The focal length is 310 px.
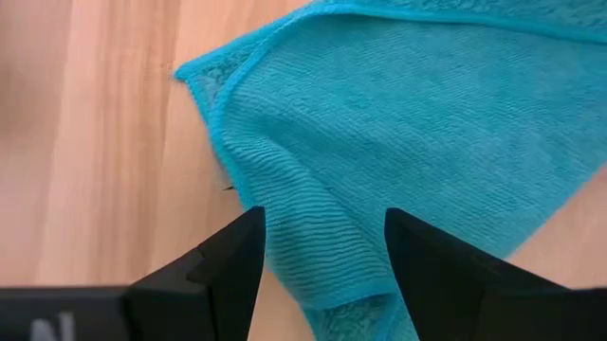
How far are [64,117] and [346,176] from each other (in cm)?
12.6

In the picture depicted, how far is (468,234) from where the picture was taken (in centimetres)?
13.0

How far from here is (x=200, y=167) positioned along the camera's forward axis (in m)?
0.14

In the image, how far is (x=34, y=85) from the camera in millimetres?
134

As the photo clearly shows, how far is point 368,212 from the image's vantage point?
128mm

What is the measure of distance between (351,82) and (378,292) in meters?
0.09

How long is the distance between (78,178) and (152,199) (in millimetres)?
34

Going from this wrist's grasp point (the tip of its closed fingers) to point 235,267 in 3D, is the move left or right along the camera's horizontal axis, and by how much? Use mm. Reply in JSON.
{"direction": "left", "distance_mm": 26}

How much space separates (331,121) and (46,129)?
124 mm

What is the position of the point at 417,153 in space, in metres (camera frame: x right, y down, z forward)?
(0.048, -0.007, 0.129)

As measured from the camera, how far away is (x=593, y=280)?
138mm

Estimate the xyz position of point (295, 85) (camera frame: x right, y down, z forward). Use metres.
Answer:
(-0.003, -0.036, 0.131)

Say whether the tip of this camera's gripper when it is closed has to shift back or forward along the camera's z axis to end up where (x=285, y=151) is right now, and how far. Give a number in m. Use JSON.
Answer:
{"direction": "forward", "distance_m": 0.020}

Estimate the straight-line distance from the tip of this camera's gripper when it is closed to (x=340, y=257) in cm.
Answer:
2.0

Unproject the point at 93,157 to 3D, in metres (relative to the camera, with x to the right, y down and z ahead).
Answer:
(-0.091, -0.006, 0.133)

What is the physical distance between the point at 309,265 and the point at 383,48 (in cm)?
9.8

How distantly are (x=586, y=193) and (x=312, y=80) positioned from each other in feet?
0.44

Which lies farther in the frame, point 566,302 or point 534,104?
point 534,104

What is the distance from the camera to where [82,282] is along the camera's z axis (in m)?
0.13

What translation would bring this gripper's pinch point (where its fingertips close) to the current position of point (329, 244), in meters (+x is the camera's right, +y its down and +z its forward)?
(0.000, 0.010, 0.013)

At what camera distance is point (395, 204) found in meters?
0.13

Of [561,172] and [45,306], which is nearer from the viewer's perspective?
[45,306]

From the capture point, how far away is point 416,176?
0.426 ft

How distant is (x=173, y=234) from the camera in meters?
0.13

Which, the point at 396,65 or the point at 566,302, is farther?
the point at 396,65
